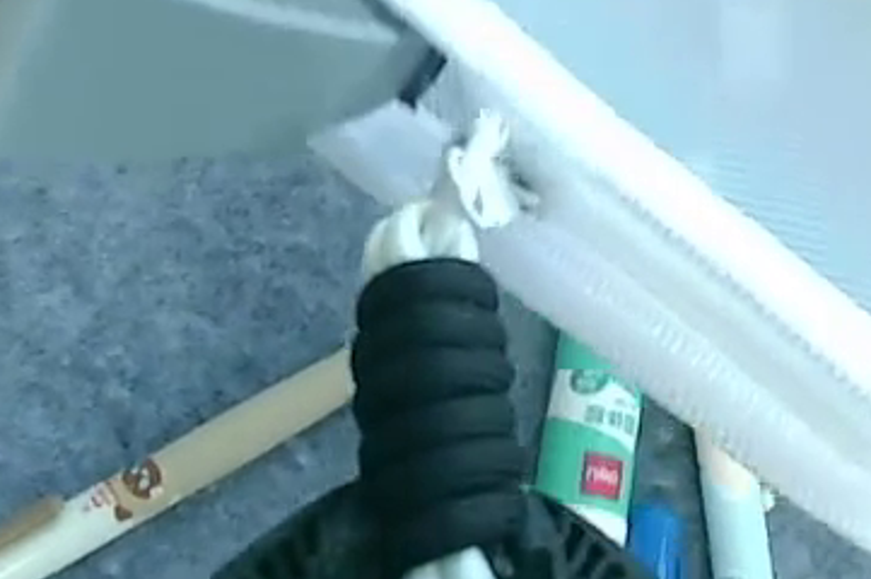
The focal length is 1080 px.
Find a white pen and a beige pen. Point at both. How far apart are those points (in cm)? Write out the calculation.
White pen: pixel (739, 565), depth ≈ 22.0 cm
Beige pen: pixel (73, 531), depth ≈ 20.5 cm
Gap across the image ≈ 12.9 cm
Depth gap = 22.0 - 20.5 = 1.5 cm
Total distance = √(gap across the image² + depth gap²) = √(12.9² + 1.5²) = 13.0 cm
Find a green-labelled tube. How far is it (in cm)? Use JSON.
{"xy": [594, 428], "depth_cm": 21.6}
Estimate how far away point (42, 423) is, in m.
0.221
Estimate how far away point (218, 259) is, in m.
0.239
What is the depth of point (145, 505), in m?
0.209
